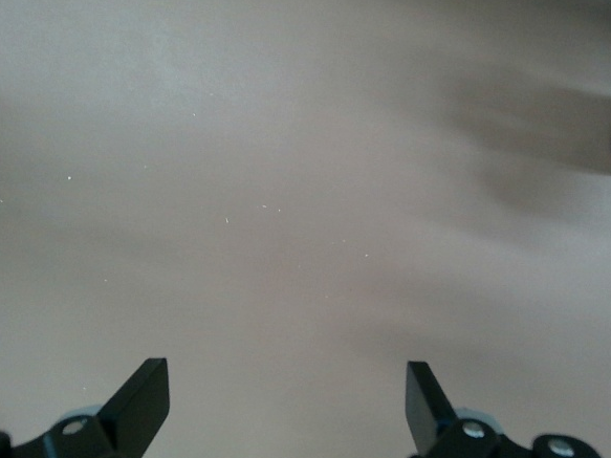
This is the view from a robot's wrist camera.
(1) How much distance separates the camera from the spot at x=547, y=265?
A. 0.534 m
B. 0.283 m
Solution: A
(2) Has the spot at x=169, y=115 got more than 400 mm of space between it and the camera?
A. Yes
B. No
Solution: A
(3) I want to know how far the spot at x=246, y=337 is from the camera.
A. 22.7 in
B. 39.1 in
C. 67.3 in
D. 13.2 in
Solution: A
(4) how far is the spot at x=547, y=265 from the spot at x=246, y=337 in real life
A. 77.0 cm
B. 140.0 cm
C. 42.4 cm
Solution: C
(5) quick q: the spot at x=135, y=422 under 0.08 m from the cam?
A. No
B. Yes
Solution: A
